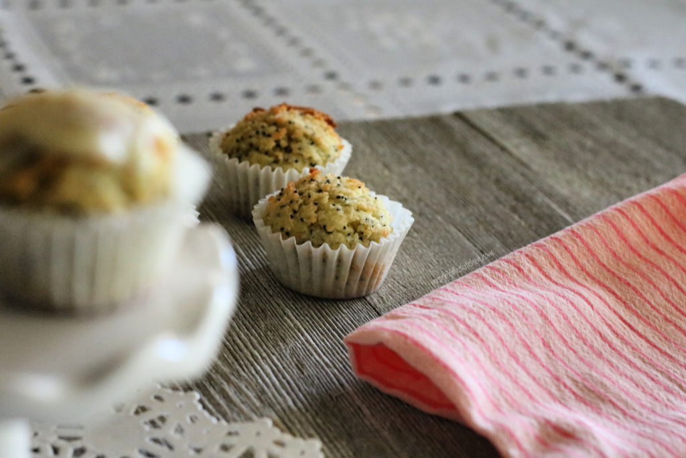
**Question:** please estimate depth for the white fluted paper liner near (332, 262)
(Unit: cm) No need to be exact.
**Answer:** 39 cm

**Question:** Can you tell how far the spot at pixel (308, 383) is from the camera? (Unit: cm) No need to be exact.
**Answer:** 36 cm

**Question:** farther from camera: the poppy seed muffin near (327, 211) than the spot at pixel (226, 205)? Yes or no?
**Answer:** No

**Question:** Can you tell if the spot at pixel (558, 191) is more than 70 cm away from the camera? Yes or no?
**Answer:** No

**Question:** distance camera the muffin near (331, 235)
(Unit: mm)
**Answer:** 396 mm

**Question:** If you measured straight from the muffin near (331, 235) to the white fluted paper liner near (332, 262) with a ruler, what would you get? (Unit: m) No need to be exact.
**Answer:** 0.01 m

